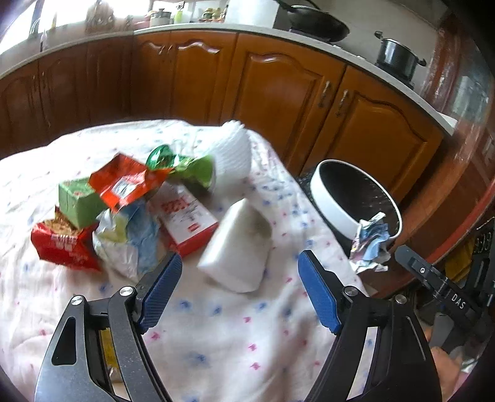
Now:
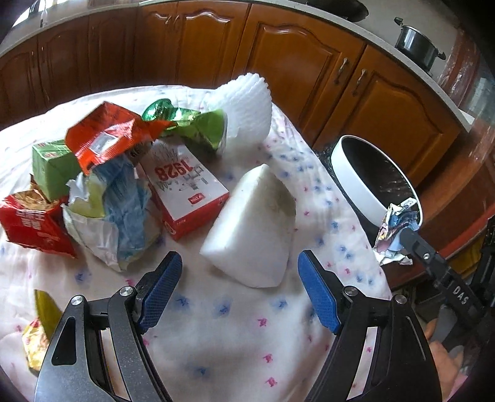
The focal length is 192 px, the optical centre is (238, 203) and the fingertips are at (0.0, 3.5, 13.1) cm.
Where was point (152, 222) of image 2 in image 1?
[161, 245]
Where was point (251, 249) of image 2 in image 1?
[234, 263]
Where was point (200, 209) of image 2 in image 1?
[196, 235]
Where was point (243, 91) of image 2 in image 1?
[227, 138]
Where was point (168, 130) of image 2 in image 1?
[169, 174]
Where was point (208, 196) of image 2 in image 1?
[202, 225]
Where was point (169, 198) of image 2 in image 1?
[173, 228]
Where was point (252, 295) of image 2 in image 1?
[238, 298]
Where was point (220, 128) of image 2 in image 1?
[209, 172]
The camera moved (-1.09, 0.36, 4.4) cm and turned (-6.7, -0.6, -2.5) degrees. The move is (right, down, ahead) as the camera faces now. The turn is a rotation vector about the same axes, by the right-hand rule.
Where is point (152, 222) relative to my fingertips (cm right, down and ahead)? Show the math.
In image 1: (161, 245)
Lens distortion: small
Without the rotation = (161, 245) rotated by (6.7, 0.6, 2.5) degrees = (163, 219)
Shift in x = 163 - 152 = 11 px
Pixels from centre = 163 - 238 = -75 px
Depth = (focal length * move right - pixels from centre * move ahead) / shift = (192 * (-1.09) - (-75) * 4.4) / 11 = (-209.28 - (-330)) / 11 = 120.72 / 11 = 11.0 cm
Right of the camera: about -5.3 cm
Down from the camera: about 1.2 cm
Offset = (right, down, depth) - fingertips = (-5.3, 1.2, 11.0) - (0.0, 3.5, 13.1) = (-5.3, -2.3, -2.1) cm
Between the fingers? no
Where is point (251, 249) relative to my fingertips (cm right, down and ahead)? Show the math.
In image 1: (234, 263)
Lens distortion: small
Without the rotation = (234, 263) rotated by (6.7, 0.6, 2.5) degrees = (234, 239)
Shift in x = 234 - 251 = -17 px
Pixels from centre = 234 - 238 = -4 px
Depth = (focal length * move right - pixels from centre * move ahead) / shift = (192 * (-1.09) - (-4) * 4.4) / (-17) = (-209.28 - (-17.6)) / (-17) = -191.68 / (-17) = 11.3 cm
Right of the camera = (x - centre x) * depth / focal length = (251 - 238) * 11.3 / 192 = 0.8 cm
Down from the camera = (y - centre y) * depth / focal length = (249 - 203) * 11.3 / 192 = 2.7 cm
Offset = (right, down, depth) - fingertips = (0.8, 2.7, 11.3) - (0.0, 3.5, 13.1) = (0.8, -0.8, -1.8) cm
Between the fingers? maybe
